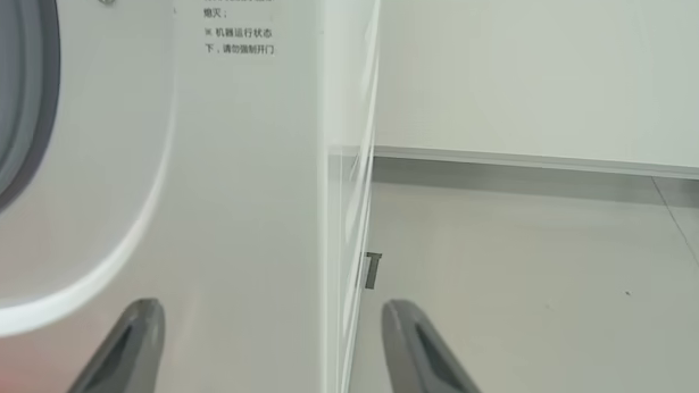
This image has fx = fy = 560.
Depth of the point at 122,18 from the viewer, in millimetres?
~232mm
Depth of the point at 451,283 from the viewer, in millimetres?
~758mm
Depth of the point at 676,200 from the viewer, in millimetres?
~954mm
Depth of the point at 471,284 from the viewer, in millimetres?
~760mm
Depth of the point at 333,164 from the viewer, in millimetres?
~263mm
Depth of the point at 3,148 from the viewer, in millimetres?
~265mm
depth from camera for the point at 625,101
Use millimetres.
~840mm
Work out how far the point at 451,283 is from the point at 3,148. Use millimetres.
~598mm
